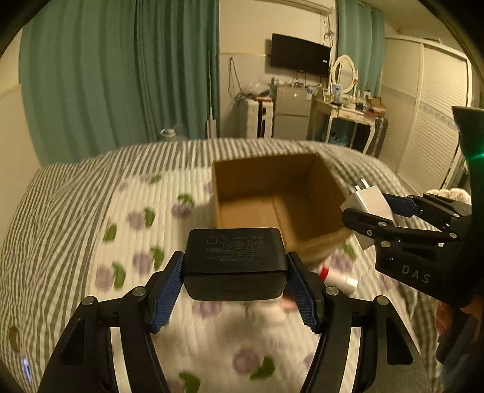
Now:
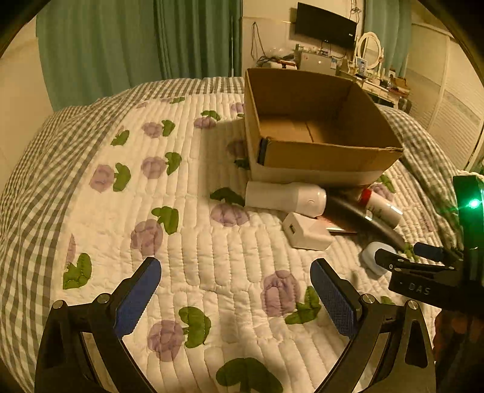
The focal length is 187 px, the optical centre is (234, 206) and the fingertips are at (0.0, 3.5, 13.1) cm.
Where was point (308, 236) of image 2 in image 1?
[266, 320]
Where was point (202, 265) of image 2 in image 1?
[190, 347]
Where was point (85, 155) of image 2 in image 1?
[83, 251]
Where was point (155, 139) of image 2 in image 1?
[140, 231]
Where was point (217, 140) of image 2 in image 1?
[192, 229]
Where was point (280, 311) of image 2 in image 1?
[246, 372]
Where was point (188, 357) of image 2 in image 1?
out of view
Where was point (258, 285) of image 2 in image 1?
[229, 358]
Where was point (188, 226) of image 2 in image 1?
[176, 319]
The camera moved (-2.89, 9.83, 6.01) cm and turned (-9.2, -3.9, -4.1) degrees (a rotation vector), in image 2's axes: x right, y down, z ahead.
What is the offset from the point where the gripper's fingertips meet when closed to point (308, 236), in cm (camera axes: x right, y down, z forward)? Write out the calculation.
Match in image 1: (266, 320)
Lens distortion: too large to triangulate
Depth by eye ≈ 18.1 cm
Right of the camera ≈ 7.7 cm
Down from the camera ≈ 3.1 cm
Offset = (right, down, depth) − fingertips = (7.7, 3.1, 18.1) − (0.0, 3.5, 13.1) = (7.7, -0.4, 5.0) cm
If I closed now, would that point be between the fingertips? no
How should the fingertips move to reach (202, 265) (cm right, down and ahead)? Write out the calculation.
Match in image 1: (190, 347)
Lens distortion: too large to triangulate
Depth by eye ≈ 17.2 cm
Right of the camera ≈ -3.1 cm
Down from the camera ≈ 5.7 cm
Offset = (right, down, depth) − fingertips = (-3.1, 5.7, 17.2) − (0.0, 3.5, 13.1) = (-3.1, 2.2, 4.1) cm
If I closed now, would that point be between the fingertips? no
